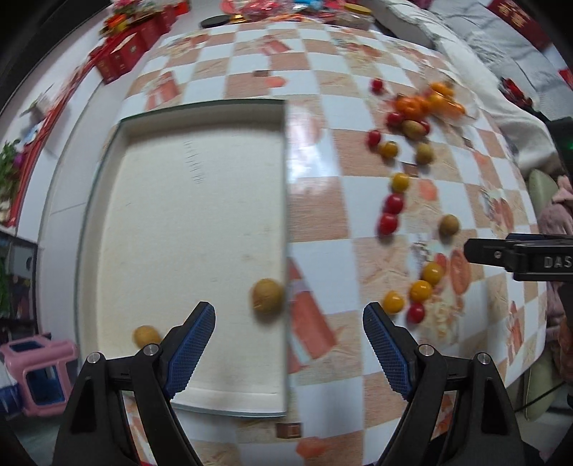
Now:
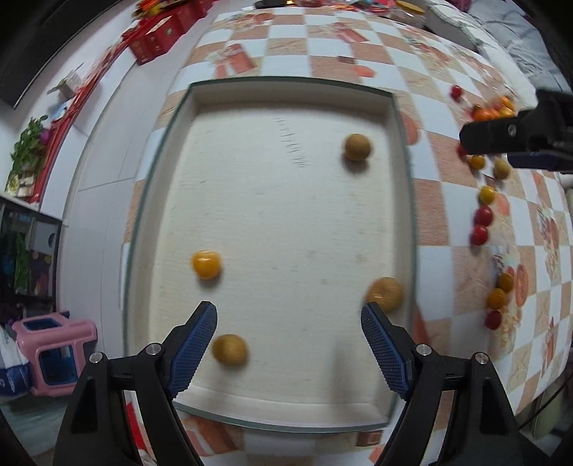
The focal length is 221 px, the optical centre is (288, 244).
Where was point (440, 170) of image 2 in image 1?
[341, 165]
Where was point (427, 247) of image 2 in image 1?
[321, 242]
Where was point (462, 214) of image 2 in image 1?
[368, 205]
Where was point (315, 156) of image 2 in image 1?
[212, 171]
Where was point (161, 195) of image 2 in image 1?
[100, 217]
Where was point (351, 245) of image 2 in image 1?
[239, 246]
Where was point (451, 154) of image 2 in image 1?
[358, 147]
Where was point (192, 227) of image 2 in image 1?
[121, 241]
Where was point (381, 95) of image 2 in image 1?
[275, 104]
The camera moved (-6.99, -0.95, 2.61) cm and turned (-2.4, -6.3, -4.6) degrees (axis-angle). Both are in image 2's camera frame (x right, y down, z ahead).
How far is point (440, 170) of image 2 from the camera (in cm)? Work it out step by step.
In image 1: (341, 165)
Lens distortion: too large to triangulate
Depth ≈ 17.9 cm
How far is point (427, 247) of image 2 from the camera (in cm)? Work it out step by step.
In image 1: (321, 242)
Lens distortion: too large to triangulate
Depth ≈ 16.6 cm
